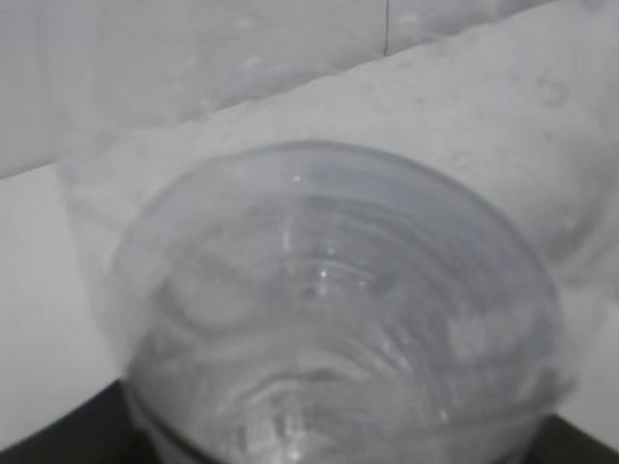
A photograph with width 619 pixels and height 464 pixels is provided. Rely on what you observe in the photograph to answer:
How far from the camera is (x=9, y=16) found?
0.274 meters
